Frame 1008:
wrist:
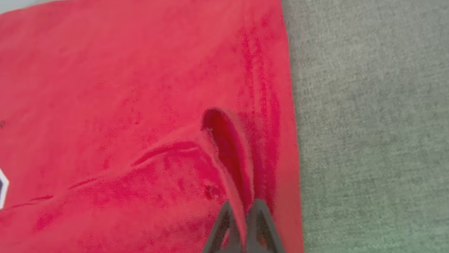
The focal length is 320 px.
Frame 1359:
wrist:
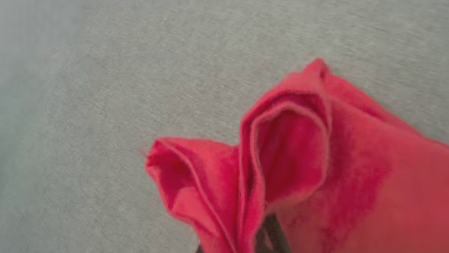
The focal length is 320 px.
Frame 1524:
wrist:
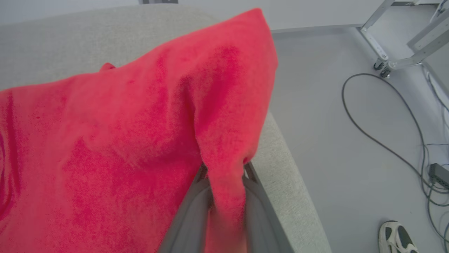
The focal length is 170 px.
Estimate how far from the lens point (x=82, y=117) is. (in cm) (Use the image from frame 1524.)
Around 14.3 centimeters.

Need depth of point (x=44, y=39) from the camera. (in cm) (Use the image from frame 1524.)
Around 21.4 centimeters.

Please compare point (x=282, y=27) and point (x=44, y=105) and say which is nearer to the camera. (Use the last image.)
Point (x=44, y=105).

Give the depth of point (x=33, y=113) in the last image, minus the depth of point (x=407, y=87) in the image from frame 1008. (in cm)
3.0 centimeters.

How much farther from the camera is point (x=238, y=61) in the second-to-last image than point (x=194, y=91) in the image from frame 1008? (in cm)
8.9 centimeters.

